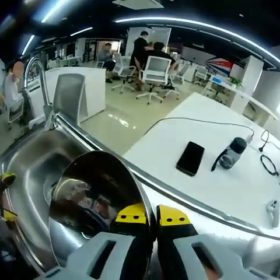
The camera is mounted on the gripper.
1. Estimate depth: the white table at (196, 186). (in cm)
roughly 34.1 cm
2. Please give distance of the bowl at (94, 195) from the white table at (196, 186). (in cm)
roughly 31.0 cm
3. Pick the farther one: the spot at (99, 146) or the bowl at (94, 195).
the spot at (99, 146)
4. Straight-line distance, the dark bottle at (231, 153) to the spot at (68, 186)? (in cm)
roughly 49.5 cm
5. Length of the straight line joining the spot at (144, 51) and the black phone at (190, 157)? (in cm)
roughly 254.3 cm
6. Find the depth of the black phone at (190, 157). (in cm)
roughly 42.5 cm
